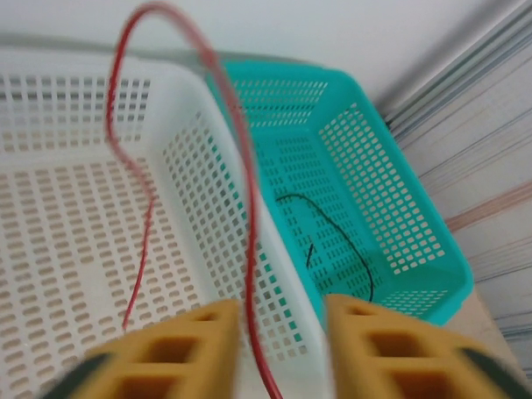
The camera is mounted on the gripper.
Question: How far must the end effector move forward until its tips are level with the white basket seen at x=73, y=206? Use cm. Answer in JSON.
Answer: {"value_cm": 20.9}

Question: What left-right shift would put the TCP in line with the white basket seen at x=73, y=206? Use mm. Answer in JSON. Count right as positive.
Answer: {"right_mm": -195}

